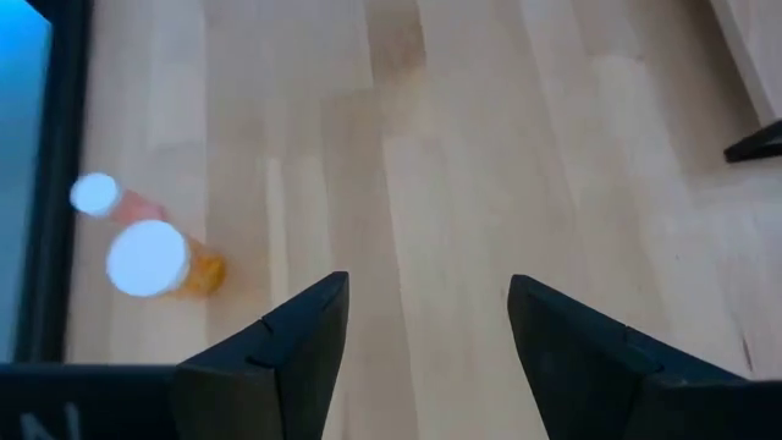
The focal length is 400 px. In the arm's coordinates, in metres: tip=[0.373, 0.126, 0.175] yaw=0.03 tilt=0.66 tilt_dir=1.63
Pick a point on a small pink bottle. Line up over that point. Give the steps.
Small pink bottle: pixel (102, 199)
Going straight down, the gripper lands at: (415, 327)
Error right in the image ~ -0.193 m
Error up in the image ~ 0.073 m
Image right, in the arm's axes = (cos(yaw), sin(yaw)) = (cos(0.03), sin(0.03)) = (1.000, 0.030)
Image up, in the arm's axes = (-sin(yaw), cos(yaw)) = (-0.030, 1.000)
Move = error right * image right + error up * image up = -0.193 * (1.000, 0.030) + 0.073 * (-0.030, 1.000) = (-0.195, 0.067) m
Goal = tip + move = (0.373, 0.126) + (-0.195, 0.067) = (0.178, 0.193) m
Distance to move = sqrt((-0.195)**2 + 0.067**2) = 0.206 m
Lined up before the move (within 0.02 m)? 0.206 >= 0.02, so no
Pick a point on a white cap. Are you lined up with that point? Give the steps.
White cap: pixel (148, 258)
Going straight down, the gripper lands at: (415, 327)
Error right in the image ~ -0.156 m
Error up in the image ~ 0.036 m
Image right, in the arm's axes = (cos(yaw), sin(yaw)) = (cos(0.03), sin(0.03)) = (1.000, 0.030)
Image up, in the arm's axes = (-sin(yaw), cos(yaw)) = (-0.030, 1.000)
Move = error right * image right + error up * image up = -0.156 * (1.000, 0.030) + 0.036 * (-0.030, 1.000) = (-0.157, 0.031) m
Goal = tip + move = (0.373, 0.126) + (-0.157, 0.031) = (0.216, 0.157) m
Distance to move = sqrt((-0.157)**2 + 0.031**2) = 0.160 m
Lined up (within 0.02 m)? 0.160 >= 0.02, so no
